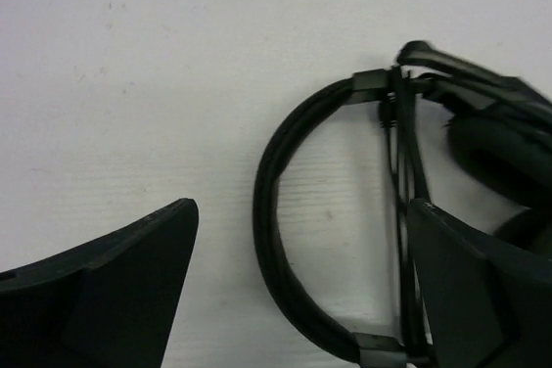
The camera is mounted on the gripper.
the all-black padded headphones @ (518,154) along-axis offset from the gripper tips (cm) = 4.4
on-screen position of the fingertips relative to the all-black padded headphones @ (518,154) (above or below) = below
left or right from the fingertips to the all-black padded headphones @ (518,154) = right
